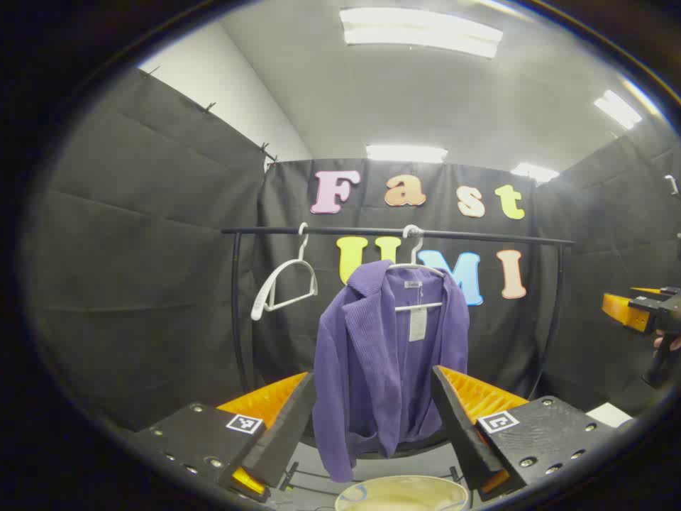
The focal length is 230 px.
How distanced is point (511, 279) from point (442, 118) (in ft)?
6.519

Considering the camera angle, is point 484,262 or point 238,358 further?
point 484,262

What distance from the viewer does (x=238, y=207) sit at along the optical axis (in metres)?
1.140

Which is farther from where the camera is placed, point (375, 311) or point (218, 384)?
point (218, 384)

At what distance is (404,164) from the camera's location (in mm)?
1237

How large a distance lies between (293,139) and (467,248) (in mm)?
2137

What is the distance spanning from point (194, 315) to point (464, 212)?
1500 millimetres

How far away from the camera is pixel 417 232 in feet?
1.560

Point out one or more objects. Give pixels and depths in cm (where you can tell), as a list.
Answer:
- purple ribbed cardigan (384, 355): 35.1 cm
- white hanger (415, 265)
- cream laundry hamper (402, 493)

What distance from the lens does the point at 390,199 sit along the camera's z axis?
120.0cm

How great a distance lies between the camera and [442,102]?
1.554 m

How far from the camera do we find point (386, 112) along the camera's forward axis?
1.875 m

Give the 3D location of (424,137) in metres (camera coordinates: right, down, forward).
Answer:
(0.940, -1.595, 2.198)

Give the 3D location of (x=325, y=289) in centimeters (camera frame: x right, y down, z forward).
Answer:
(-7.6, 19.3, 113.2)

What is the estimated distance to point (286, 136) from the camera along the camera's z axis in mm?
1975

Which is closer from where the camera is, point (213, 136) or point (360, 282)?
point (360, 282)

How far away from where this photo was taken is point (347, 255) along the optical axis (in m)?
1.180

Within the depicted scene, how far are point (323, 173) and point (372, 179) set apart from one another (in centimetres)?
29.6
